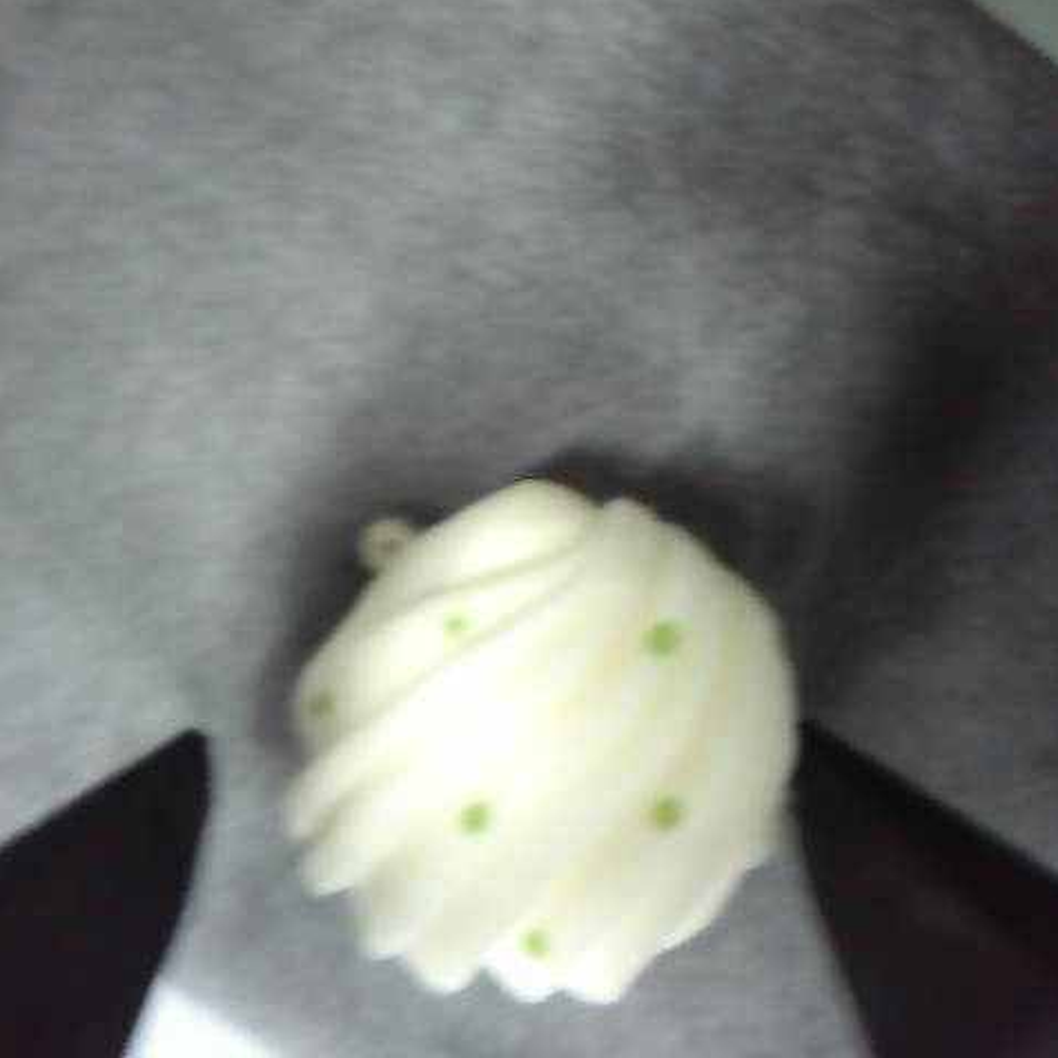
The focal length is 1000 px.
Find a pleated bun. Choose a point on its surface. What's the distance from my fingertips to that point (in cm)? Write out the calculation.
Where the fingertips would meet: pixel (504, 761), depth ≈ 12.3 cm
Pleated bun: pixel (546, 736), depth ≈ 9.8 cm
Ahead = object depth - fingertip depth = 9.8 - 12.3 = -2.5 cm
Right of the fingertips ≈ 0.4 cm
Down from the fingertips ≈ -0.8 cm
Distance = sqrt(ahead^2 + right^2 + down^2) = sqrt((-2.5)^2 + 0.4^2 + (-0.8)^2) = 2.7 cm
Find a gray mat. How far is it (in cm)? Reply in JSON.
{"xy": [103, 324], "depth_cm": 12.2}
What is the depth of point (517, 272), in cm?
11.8
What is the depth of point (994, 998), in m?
0.08
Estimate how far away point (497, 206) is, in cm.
11.7
